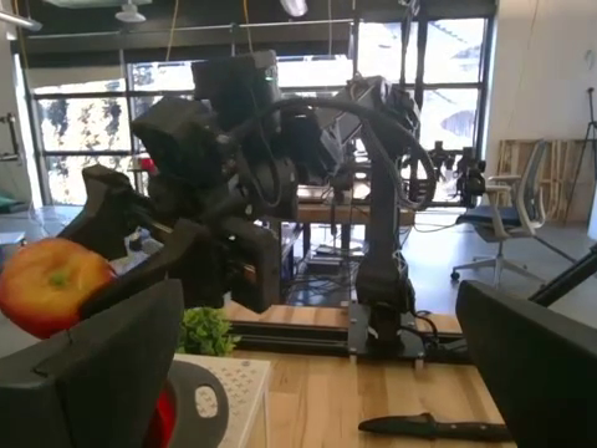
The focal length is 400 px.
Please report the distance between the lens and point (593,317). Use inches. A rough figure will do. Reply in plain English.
That's 97 inches.
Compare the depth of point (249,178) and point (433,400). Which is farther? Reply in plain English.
Point (433,400), it's more distant.
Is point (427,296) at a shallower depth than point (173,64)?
yes
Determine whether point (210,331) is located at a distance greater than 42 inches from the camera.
no
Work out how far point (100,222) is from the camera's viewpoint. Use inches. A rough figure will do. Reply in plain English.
Close to 11 inches.
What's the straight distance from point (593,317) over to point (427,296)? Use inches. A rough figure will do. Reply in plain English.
Close to 38 inches.
